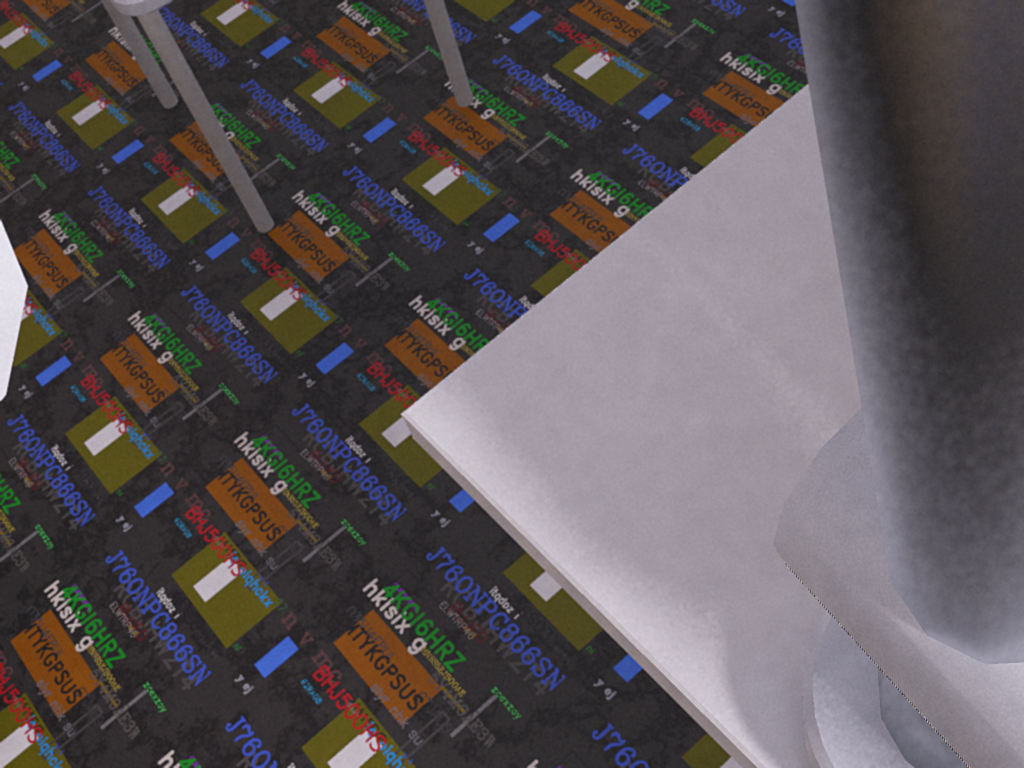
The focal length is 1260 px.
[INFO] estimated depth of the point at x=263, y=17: 226.5 cm
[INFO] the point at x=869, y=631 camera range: 37.6 cm
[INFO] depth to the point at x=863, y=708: 47.6 cm
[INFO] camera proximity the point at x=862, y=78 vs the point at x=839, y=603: the point at x=862, y=78
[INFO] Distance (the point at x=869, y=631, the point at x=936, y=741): 7.5 cm
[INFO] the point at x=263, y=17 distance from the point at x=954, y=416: 220.7 cm
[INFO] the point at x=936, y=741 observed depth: 42.4 cm
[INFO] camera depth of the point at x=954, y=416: 22.7 cm
